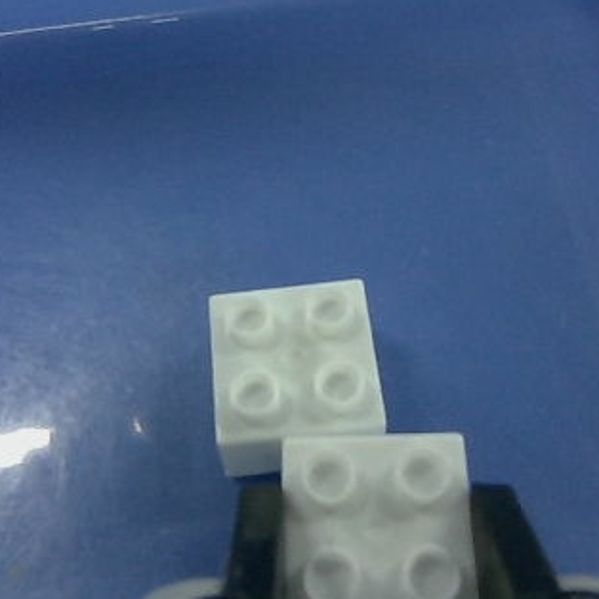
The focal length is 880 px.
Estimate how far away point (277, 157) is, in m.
0.224
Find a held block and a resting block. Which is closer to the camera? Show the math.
Held block: at (378, 537), depth ≈ 14.5 cm
Resting block: at (294, 376), depth ≈ 17.0 cm
Comparison: 14.5 < 17.0
Answer: held block
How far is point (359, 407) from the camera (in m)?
0.166
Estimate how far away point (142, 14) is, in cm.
25.1
